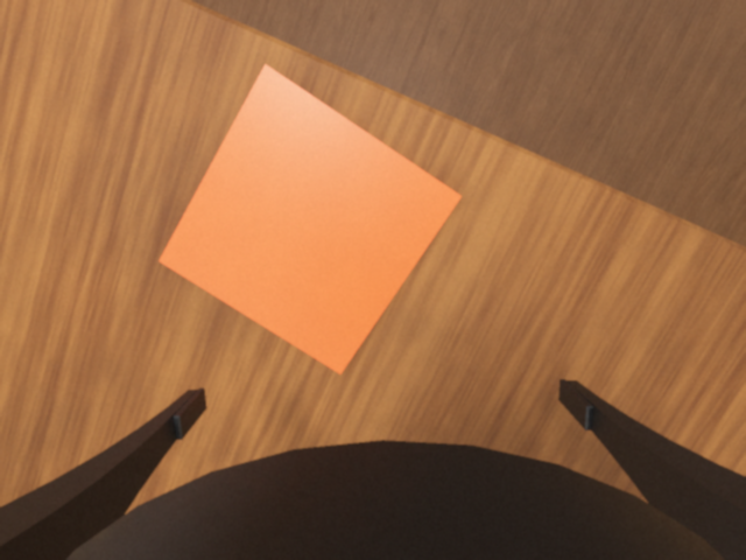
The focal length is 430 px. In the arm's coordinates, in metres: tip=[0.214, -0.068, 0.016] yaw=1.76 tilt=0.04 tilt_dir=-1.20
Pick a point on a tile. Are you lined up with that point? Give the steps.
Tile: at (307, 222)
Where the gripper would land: (385, 333)
Offset right in the image ≈ -0.030 m
Offset up in the image ≈ 0.049 m
Image right, in the arm's axes = (cos(yaw), sin(yaw)) = (cos(1.76), sin(1.76)) = (-0.188, 0.982)
Image up, in the arm's axes = (-sin(yaw), cos(yaw)) = (-0.982, -0.188)
Move = offset right × image right + offset up × image up = -0.030 × (-0.188, 0.982) + 0.049 × (-0.982, -0.188) = (-0.042, -0.039) m
Goal = tip + move = (0.214, -0.068) + (-0.042, -0.039) = (0.172, -0.107) m
Distance to move = √((-0.042)² + (-0.039)²) = 0.057 m
Lined up (within 0.02 m)? 0.057 ≥ 0.02, so no
